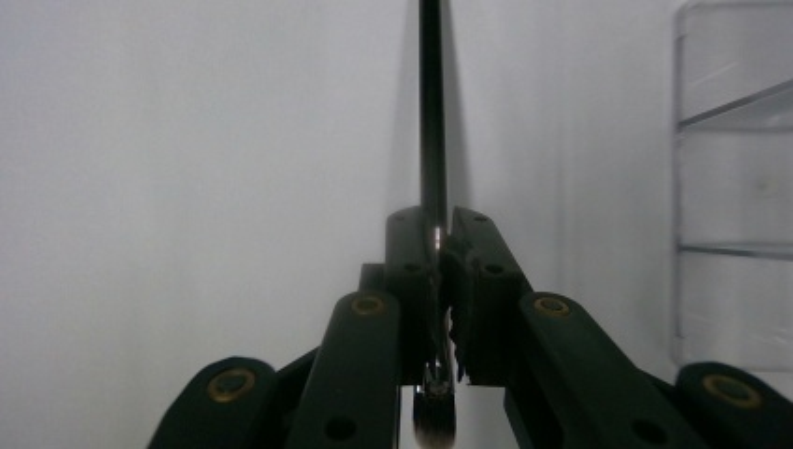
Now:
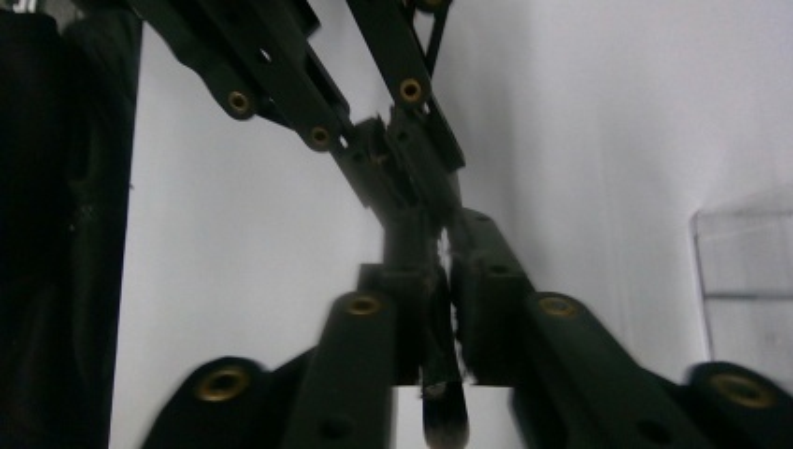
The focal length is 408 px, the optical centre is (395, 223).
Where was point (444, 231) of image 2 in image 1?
moved
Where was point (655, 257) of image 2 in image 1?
[618, 70]
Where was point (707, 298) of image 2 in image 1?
[684, 128]
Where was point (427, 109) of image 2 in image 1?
moved
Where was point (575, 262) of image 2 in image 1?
[501, 75]
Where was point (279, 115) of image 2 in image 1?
moved
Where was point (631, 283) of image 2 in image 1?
[579, 107]
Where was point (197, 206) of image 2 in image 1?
out of view
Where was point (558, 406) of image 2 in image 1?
on the gripper
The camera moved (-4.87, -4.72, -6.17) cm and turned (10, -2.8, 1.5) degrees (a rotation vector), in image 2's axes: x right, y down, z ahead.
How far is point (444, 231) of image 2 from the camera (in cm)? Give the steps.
Match in image 1: it moved, so can't triangulate
Estimated depth ≈ 10.1 cm
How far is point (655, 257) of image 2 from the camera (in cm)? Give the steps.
Match in image 1: (618, 70)
Lens distortion: small
Without the rotation = (618, 70) rotated by (-10, 2.8, -1.5) degrees = (630, 138)
Shift in y = 138 - 257 = -119 px
Pixels from centre = 138 - 223 = -85 px
Depth = (focal length * move down - pixels from centre * move ahead) / shift = (408 * (-4.72) - (-85) * (-6.17)) / (-119) = (-1925.76 - 524.45) / (-119) = -2450.21 / (-119) = 20.6 cm
